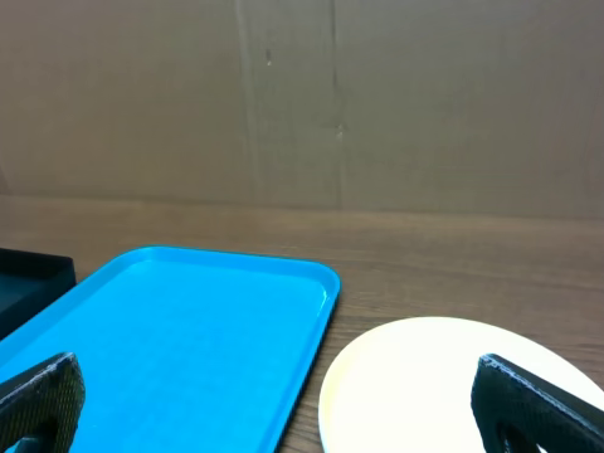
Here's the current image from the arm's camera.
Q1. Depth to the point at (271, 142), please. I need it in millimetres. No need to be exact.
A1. approximately 647 mm

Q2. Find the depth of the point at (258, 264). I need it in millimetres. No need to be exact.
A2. approximately 495 mm

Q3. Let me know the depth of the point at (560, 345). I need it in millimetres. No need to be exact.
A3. approximately 354 mm

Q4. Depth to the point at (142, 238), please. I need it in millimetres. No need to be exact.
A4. approximately 614 mm

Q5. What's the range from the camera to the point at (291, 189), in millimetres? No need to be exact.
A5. approximately 671 mm

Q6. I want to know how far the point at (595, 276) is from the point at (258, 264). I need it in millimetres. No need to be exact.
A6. approximately 362 mm

